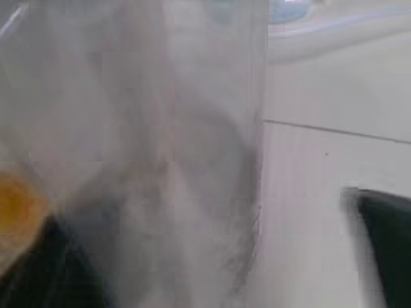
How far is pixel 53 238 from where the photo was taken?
0.070 meters

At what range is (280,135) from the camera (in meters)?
0.304

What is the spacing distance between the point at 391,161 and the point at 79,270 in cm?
26.0

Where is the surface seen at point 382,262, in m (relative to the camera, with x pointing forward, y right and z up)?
(0.086, 0.033, -0.021)

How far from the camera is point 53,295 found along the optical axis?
61 millimetres

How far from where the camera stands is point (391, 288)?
85 mm

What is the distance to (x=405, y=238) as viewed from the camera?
0.079 m

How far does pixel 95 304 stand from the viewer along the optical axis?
0.074 metres

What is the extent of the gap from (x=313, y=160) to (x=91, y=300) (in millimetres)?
233

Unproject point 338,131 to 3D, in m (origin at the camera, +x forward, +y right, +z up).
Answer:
(0.312, 0.089, 0.015)

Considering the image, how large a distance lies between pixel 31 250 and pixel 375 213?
0.064 metres

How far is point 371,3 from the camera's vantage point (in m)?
0.416

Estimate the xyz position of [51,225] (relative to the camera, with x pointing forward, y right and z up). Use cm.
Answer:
(7.2, -2.6, -1.2)

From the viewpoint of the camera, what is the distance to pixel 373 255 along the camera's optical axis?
3.52 inches

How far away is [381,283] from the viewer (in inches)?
3.47
